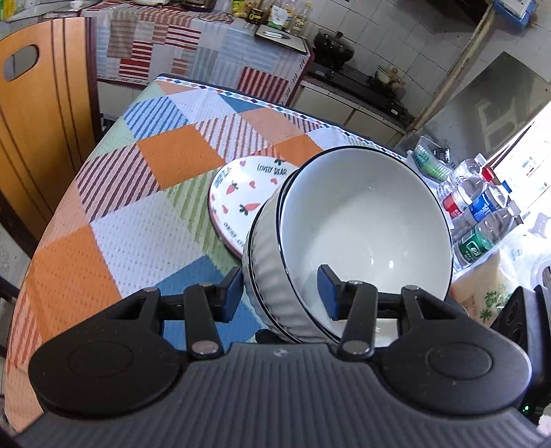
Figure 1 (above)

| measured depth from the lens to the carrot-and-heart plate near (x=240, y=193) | 36.4 cm |
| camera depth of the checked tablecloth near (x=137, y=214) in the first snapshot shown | 31.1 cm |
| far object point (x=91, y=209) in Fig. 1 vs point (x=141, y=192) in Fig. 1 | point (x=141, y=192) in Fig. 1 |
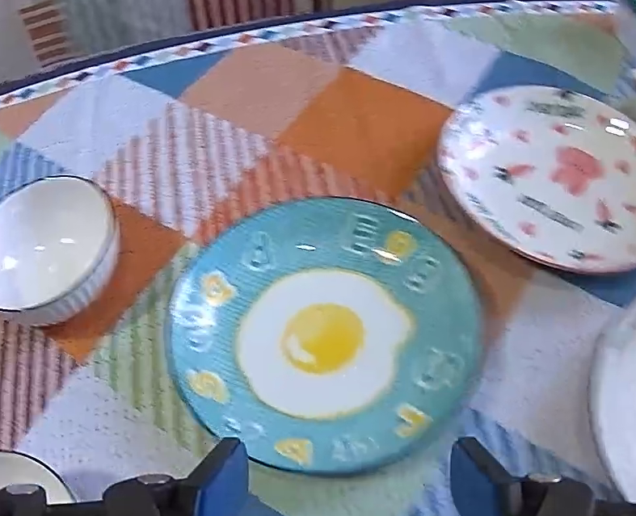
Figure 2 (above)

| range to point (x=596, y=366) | 33.7 cm |
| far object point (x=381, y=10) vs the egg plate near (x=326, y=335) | point (x=381, y=10) |
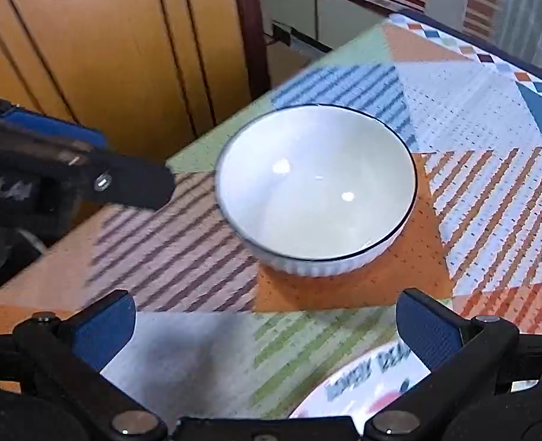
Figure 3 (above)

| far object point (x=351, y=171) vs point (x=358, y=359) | point (x=351, y=171) |
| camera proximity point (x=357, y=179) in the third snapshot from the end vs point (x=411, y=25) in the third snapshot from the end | point (x=357, y=179) in the third snapshot from the end |
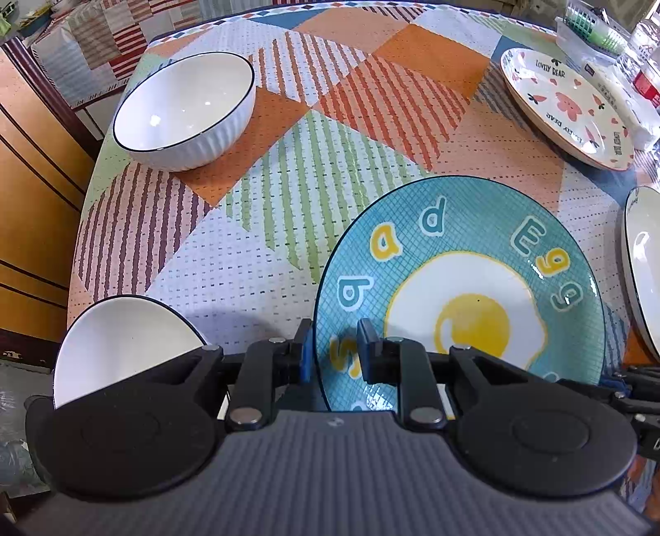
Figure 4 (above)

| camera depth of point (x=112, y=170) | 23.4 cm |
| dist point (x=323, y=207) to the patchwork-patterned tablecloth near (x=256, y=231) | 5.0 cm |
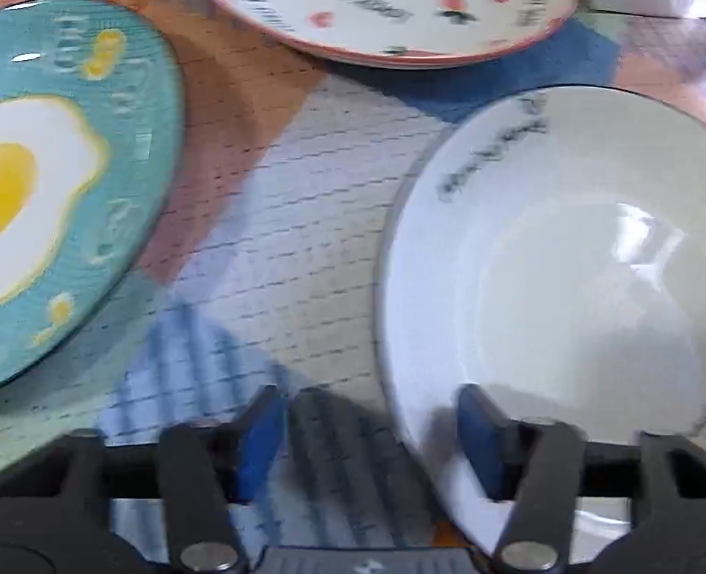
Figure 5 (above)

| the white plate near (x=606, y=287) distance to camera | 19.2 cm |
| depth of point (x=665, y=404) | 17.5 cm |
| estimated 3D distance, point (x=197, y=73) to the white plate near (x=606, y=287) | 20.0 cm |
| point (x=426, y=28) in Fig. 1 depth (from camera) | 121.8 cm |
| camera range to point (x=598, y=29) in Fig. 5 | 26.2 cm |
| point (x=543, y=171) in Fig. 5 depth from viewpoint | 20.2 cm |
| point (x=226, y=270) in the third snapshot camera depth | 28.9 cm |
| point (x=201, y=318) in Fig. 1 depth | 7.4 cm |
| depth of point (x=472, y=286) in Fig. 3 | 26.4 cm |
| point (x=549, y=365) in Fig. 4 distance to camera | 15.7 cm |
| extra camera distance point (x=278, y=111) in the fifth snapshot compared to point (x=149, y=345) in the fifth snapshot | 4.2 cm |
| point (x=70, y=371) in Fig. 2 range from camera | 39.2 cm |
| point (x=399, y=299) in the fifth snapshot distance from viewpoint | 16.3 cm |
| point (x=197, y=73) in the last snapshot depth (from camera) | 23.3 cm |
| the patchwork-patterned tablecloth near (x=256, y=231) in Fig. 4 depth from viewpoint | 20.8 cm |
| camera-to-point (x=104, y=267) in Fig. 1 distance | 25.1 cm |
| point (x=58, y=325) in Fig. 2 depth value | 41.4 cm |
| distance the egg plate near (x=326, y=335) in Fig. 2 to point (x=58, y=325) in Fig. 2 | 19.9 cm |
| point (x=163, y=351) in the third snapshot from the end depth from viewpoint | 25.9 cm |
